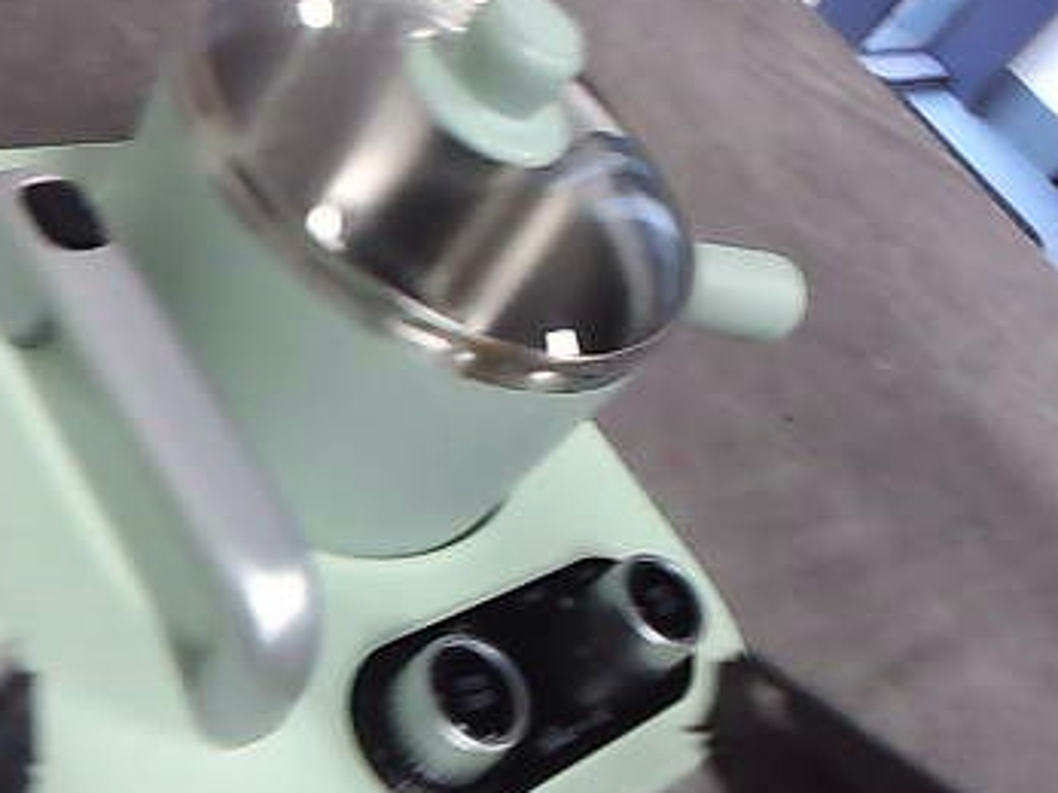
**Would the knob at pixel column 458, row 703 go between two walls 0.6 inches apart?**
no

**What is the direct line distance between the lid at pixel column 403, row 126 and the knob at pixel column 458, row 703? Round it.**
The distance is about 6 inches.

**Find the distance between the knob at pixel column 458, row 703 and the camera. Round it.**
About 14 inches from the camera.

